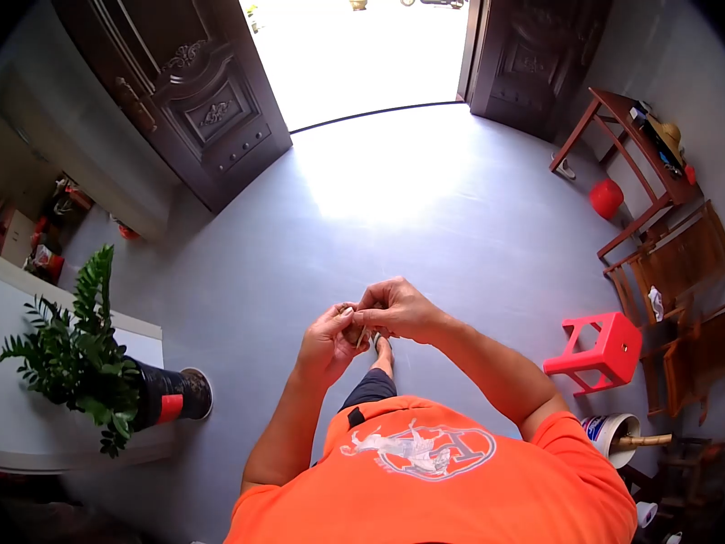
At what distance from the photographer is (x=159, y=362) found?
1415 mm

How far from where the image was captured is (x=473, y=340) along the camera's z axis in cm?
36.5

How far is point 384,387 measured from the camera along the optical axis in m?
0.81

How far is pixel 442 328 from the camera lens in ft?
1.19

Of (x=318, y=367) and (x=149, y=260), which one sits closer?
(x=318, y=367)

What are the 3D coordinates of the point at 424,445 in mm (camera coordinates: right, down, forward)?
(83, 230, 312)

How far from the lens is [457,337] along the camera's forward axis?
1.196ft

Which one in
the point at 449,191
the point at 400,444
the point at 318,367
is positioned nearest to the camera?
the point at 400,444

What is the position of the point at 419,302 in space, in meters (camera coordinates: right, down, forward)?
(0.078, 0.042, 0.374)

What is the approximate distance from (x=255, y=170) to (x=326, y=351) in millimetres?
1806

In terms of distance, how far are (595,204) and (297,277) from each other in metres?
2.27

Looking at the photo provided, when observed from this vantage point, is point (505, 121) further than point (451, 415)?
Yes

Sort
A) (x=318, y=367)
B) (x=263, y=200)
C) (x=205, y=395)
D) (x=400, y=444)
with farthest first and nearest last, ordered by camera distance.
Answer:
(x=263, y=200) > (x=205, y=395) > (x=318, y=367) > (x=400, y=444)

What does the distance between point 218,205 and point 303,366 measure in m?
1.88

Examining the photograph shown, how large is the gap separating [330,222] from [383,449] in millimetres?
1700

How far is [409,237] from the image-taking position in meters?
1.67

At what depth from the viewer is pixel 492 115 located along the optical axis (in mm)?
1889

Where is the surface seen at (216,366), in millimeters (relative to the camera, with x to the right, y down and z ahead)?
(-860, 556, 1415)

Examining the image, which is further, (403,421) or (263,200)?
(263,200)

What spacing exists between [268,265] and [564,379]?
1.92m

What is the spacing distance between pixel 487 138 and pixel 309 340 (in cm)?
194.9

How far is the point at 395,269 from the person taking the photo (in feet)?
5.30

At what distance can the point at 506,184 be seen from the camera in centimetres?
158.4
